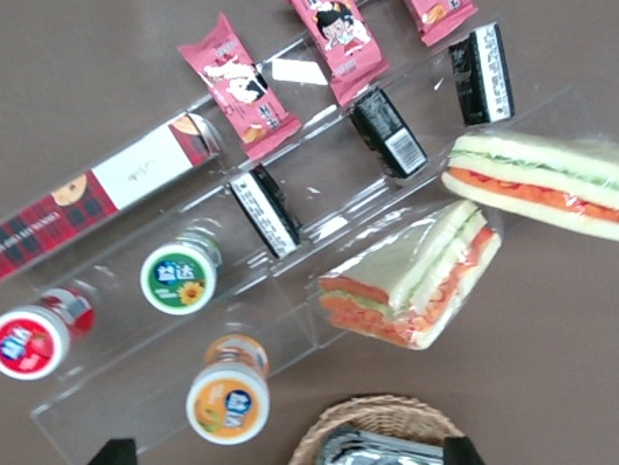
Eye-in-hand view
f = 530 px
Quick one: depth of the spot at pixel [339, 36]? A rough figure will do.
49 centimetres
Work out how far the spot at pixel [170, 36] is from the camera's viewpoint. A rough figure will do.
54 centimetres
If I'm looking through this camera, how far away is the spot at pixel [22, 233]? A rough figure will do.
45 centimetres
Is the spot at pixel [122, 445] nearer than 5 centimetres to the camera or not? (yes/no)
no
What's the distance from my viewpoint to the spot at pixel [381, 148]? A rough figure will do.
43 centimetres
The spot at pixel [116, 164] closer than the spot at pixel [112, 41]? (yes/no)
yes
